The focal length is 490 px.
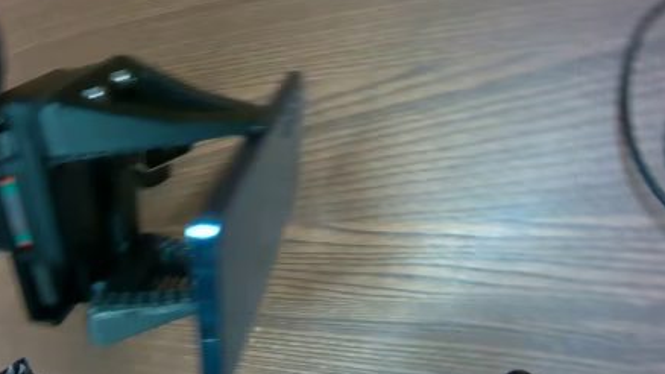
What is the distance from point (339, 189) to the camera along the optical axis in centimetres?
38.9

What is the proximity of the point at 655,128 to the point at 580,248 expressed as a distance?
0.089 m

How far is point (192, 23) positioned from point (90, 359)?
327 mm

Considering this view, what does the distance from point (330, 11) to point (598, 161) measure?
232 mm

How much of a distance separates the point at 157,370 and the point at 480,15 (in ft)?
1.261

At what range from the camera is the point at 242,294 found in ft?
0.561

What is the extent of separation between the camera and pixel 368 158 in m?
0.387

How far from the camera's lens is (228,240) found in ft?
0.486

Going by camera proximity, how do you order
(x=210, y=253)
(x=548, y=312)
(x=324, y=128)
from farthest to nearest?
(x=324, y=128)
(x=548, y=312)
(x=210, y=253)

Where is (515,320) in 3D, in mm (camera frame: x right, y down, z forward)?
(121, 89, 338)

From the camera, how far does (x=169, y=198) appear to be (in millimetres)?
431

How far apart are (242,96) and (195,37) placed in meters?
0.083

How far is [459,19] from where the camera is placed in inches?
15.33

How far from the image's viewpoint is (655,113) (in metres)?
0.341

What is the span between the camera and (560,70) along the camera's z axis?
36.2 centimetres

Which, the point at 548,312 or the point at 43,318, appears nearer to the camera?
the point at 43,318

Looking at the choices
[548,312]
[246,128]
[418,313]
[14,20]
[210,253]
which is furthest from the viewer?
[14,20]

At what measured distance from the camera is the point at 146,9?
480 mm

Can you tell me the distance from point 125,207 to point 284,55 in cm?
24.0

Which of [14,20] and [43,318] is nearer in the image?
[43,318]

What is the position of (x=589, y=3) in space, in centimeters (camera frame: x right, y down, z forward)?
(17.5, -12.5, 36.6)

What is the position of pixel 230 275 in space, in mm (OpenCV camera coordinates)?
(-32, 28, 152)

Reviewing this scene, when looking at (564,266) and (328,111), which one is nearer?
(564,266)
